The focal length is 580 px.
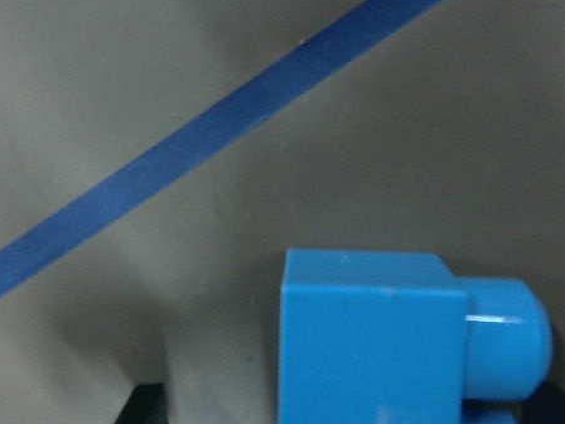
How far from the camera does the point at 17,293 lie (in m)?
0.154

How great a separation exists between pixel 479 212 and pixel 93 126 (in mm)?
98

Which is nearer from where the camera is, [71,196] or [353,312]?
[353,312]

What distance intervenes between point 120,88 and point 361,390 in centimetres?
9.0

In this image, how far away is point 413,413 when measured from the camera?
0.401 ft

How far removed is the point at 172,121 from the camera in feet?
0.475

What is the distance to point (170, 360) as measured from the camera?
0.510ft

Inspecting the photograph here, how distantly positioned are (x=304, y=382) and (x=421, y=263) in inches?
1.57

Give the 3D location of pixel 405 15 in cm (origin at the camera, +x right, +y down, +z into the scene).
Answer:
(2.9, -4.7, 13.7)

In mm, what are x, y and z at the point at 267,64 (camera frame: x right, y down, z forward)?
(-4, -36, 141)

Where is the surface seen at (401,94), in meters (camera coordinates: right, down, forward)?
(0.029, -0.029, 0.140)

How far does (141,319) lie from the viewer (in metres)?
0.154

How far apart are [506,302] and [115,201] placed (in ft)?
0.314

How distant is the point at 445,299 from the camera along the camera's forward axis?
0.118 m

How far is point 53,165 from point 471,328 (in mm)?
106

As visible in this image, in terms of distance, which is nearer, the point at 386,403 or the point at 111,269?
the point at 386,403

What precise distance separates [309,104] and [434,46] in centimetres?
3.3

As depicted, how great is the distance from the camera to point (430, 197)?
14.5 cm

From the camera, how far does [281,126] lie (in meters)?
0.143

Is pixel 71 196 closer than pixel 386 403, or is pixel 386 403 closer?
pixel 386 403

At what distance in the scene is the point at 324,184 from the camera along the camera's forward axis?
0.145m
